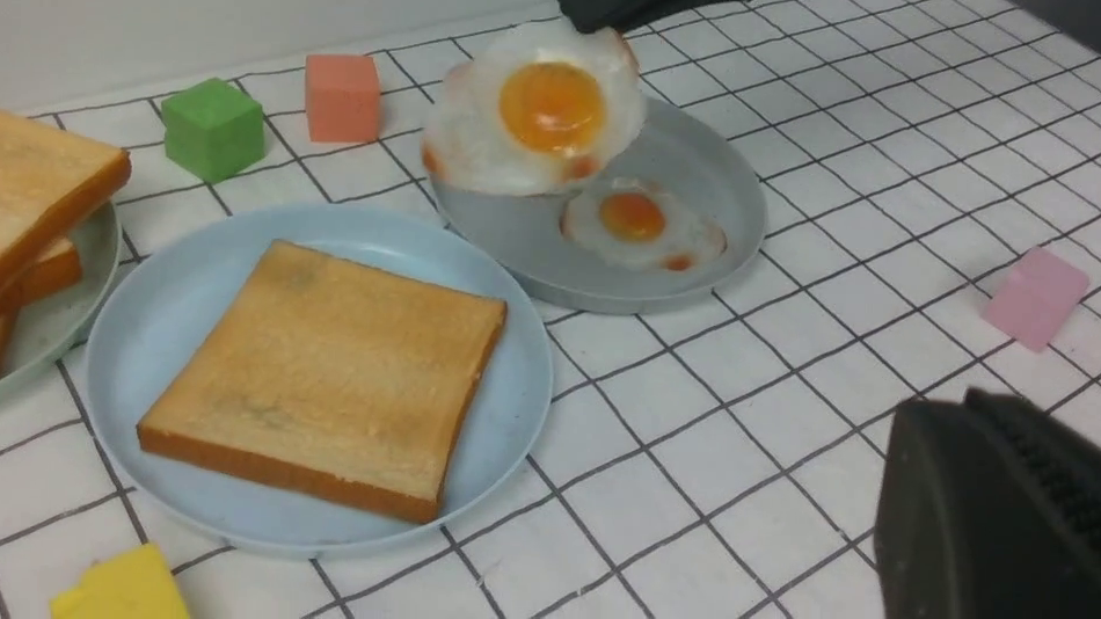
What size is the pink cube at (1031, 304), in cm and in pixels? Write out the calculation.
Physical span: about 4.7 cm
Edges: (1011, 336), (1061, 259)
Span in pixels = sqrt((1061 - 1011)^2 + (336 - 259)^2) = 92 px
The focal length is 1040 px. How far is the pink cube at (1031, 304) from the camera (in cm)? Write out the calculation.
Depth = focal length * physical span / span in pixels = 1040 * 4.7 / 92 = 53.1 cm
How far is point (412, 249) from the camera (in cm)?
50.5
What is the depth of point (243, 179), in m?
0.54
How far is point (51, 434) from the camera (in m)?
0.41
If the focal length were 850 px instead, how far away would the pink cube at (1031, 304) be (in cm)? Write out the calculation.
Depth = focal length * physical span / span in pixels = 850 * 4.7 / 92 = 43.4 cm
